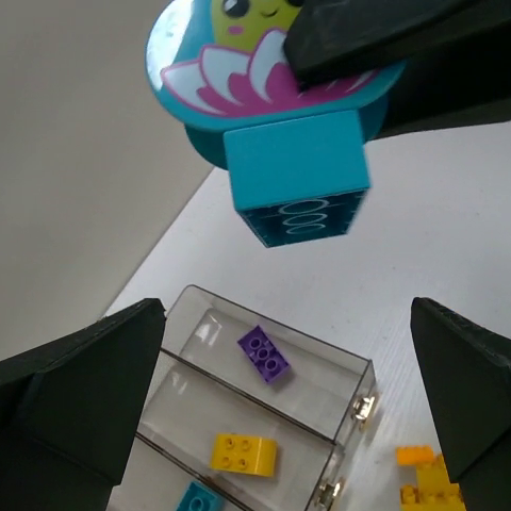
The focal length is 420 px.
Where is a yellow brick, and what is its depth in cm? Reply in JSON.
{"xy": [243, 454], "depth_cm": 38.1}
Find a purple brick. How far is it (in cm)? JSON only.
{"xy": [263, 351], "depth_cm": 45.6}
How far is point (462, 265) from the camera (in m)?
0.477
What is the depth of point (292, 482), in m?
0.397
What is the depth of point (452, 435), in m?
0.110
